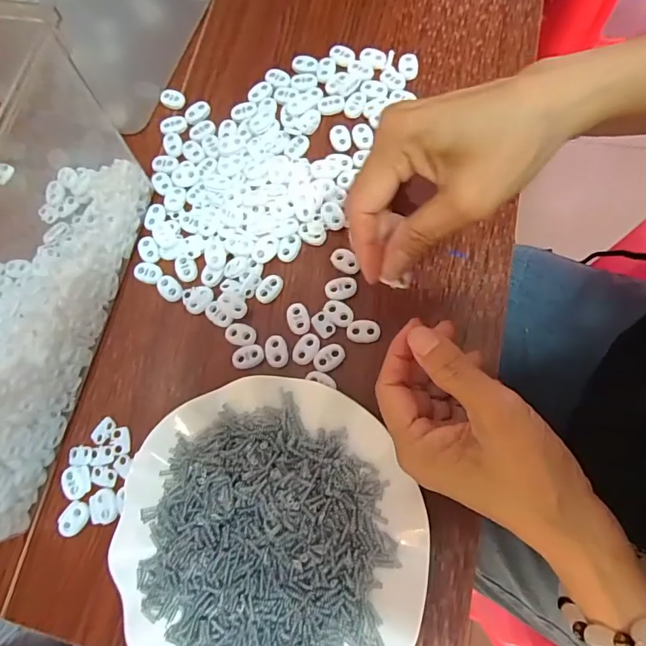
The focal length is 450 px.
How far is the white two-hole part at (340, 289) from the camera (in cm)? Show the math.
Edges: (324, 288), (357, 288)
Physical size ≈ 2.3 cm
Size in pixels = 357 - 324 = 33 px
Depth = focal length · physical size / size in pixels = 450 · 2.3 / 33 = 31.4 cm
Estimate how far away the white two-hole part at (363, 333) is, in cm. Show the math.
Edges: (345, 331), (380, 331)
Physical size ≈ 2.4 cm
Size in pixels = 380 - 345 = 35 px
Depth = focal length · physical size / size in pixels = 450 · 2.4 / 35 = 30.9 cm
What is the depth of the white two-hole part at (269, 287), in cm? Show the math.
Edges: (278, 275), (260, 302)
Physical size ≈ 2.4 cm
Size in pixels = √((278 - 260)² + (302 - 275)²) = 32 px
Depth = focal length · physical size / size in pixels = 450 · 2.4 / 32 = 33.8 cm
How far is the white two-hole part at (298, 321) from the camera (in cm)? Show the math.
Edges: (298, 303), (298, 335)
Physical size ≈ 2.3 cm
Size in pixels = 335 - 303 = 32 px
Depth = focal length · physical size / size in pixels = 450 · 2.3 / 32 = 32.3 cm
